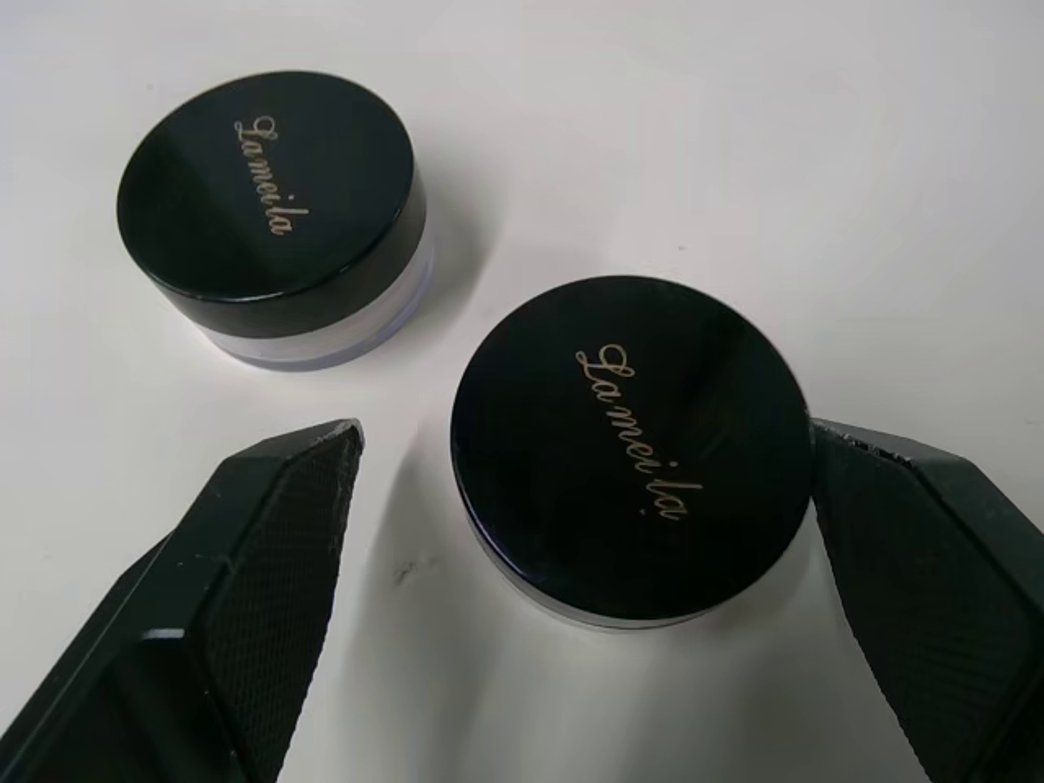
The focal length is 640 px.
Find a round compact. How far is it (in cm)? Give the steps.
Position in the image: (632, 433)
Edges: (571, 284), (695, 614)
Size in pixels = √((695 − 571)² + (614 − 284)²) = 353 px
Physical size ≈ 4.8 cm
Depth = focal length × physical size / size in pixels = 640 × 4.8 / 353 = 8.7 cm
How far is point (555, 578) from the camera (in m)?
0.081
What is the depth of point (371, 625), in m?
0.103
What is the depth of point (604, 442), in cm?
8.7
